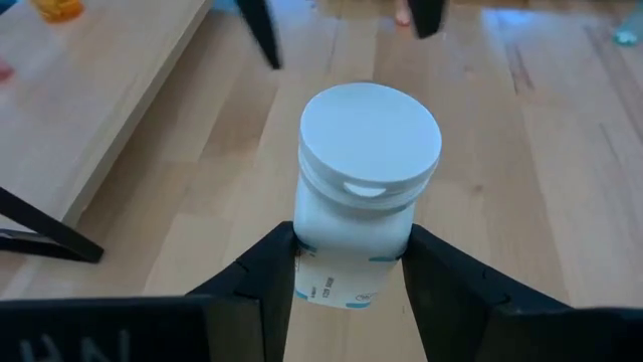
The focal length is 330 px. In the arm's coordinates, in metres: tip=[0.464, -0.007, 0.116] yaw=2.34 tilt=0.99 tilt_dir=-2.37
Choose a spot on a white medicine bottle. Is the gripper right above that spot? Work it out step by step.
White medicine bottle: pixel (364, 181)
Going straight down, the gripper lands at: (354, 240)
Gap right in the picture ≈ 0.000 m
Gap up in the picture ≈ -0.003 m
Picture right, in the arm's axes = (cos(yaw), sin(yaw)) = (cos(2.34), sin(2.34)) = (-0.696, 0.718)
Picture up, in the arm's axes = (-sin(yaw), cos(yaw)) = (-0.718, -0.696)
Move = gap right × picture right + gap up × picture up = 0.000 × (-0.696, 0.718) + (-0.003) × (-0.718, -0.696) = (0.002, 0.002) m
Target = tip + move = (0.464, -0.007) + (0.002, 0.002) = (0.466, -0.005) m
Distance to move = √(0.002² + 0.002²) = 0.003 m
Lined up (within 0.02 m)? 0.003 < 0.02, so yes
